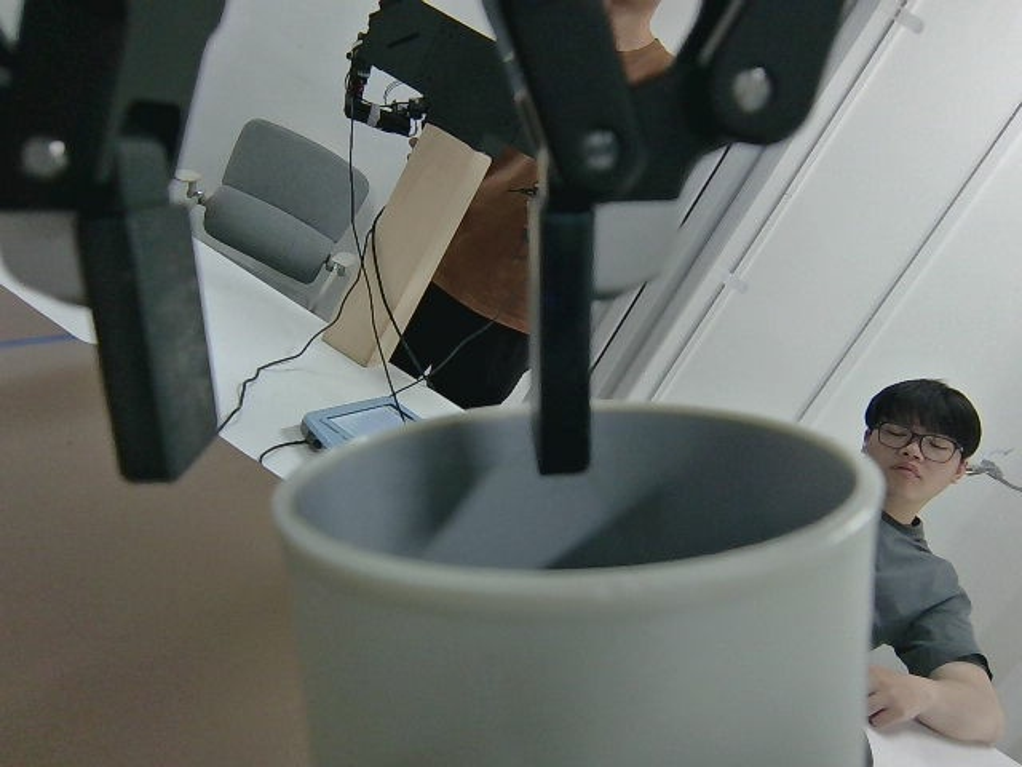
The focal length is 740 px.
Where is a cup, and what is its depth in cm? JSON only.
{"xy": [661, 606], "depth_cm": 8.5}
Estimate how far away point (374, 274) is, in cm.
119.7
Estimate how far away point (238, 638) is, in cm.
43.0
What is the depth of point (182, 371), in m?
0.111
